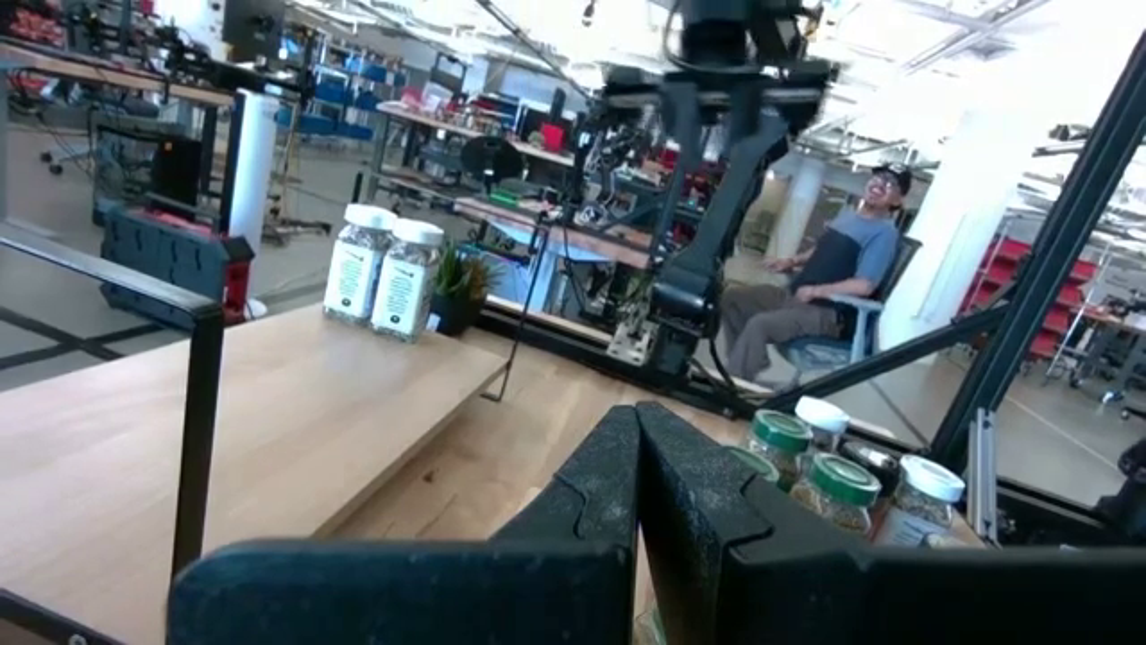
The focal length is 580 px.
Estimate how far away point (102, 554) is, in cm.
23.8
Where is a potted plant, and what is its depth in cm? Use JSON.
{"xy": [462, 280], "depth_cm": 70.0}
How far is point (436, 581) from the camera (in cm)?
3.4
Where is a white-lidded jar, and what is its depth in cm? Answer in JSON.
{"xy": [928, 491], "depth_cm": 41.5}
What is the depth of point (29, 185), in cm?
325.4
